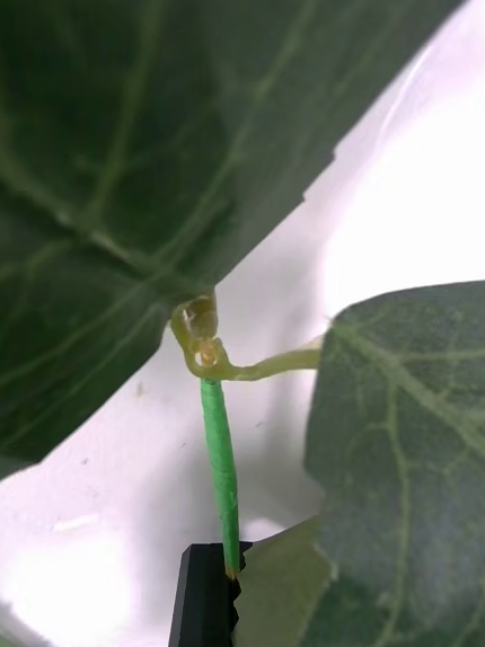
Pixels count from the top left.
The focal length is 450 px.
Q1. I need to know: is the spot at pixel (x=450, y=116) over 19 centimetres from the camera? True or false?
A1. False

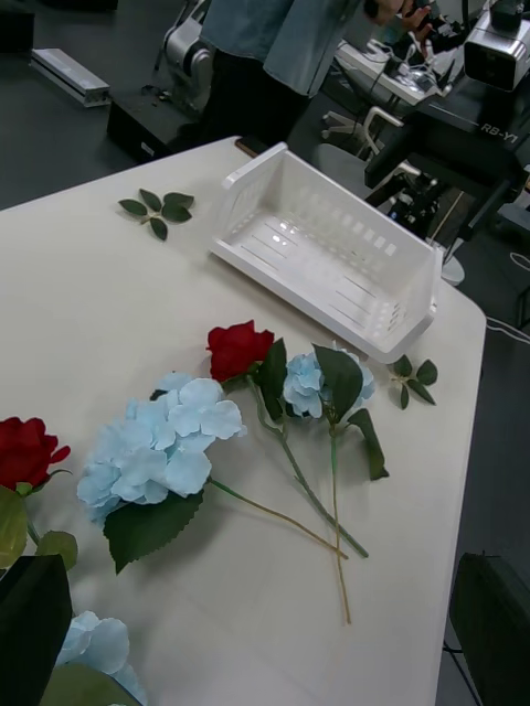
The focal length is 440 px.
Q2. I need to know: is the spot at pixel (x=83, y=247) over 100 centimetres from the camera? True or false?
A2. False

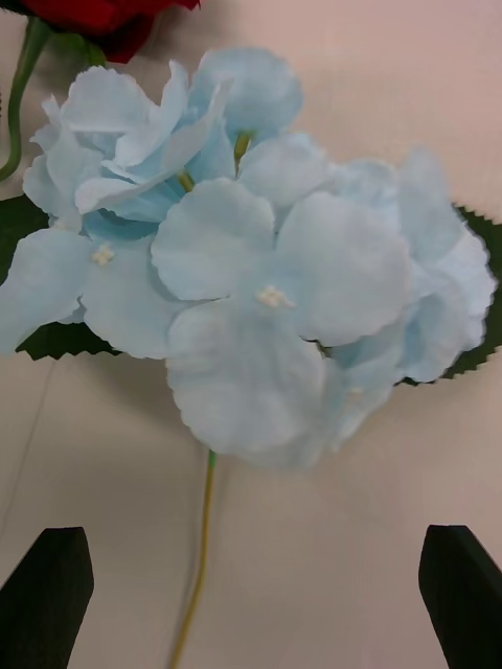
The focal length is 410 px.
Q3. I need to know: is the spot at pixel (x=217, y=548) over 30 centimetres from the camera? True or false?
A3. False

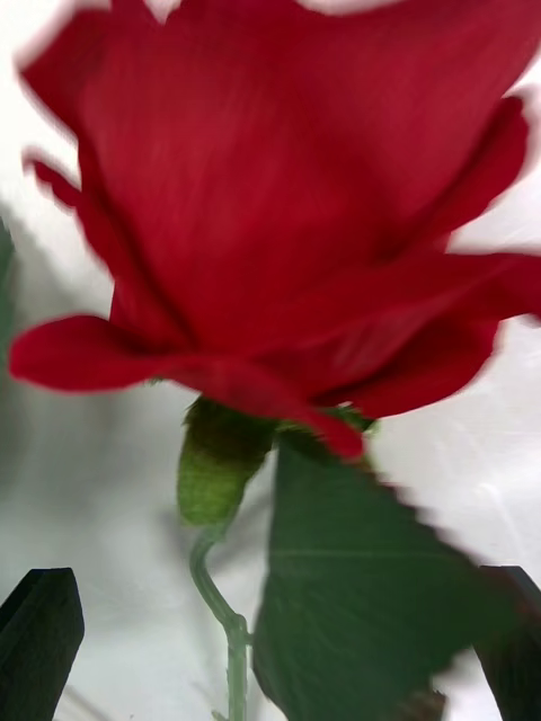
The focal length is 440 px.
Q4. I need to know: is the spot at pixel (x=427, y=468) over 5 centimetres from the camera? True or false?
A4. True

